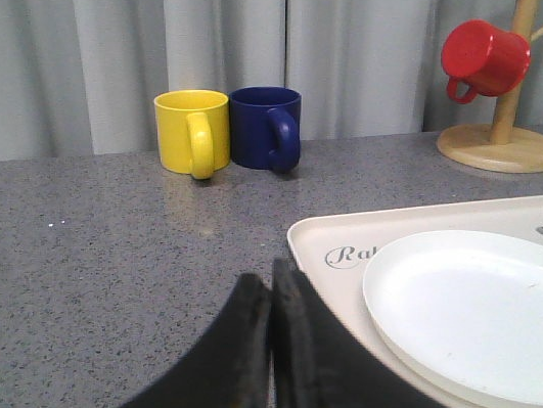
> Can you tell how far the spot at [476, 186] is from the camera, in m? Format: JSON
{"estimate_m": 0.567}
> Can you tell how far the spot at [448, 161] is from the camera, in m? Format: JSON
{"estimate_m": 0.633}
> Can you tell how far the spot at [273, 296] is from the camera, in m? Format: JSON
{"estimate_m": 0.112}
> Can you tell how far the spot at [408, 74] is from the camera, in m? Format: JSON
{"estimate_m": 0.682}
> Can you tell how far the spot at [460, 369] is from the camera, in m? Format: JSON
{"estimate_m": 0.323}
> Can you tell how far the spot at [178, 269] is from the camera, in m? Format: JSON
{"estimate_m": 0.425}
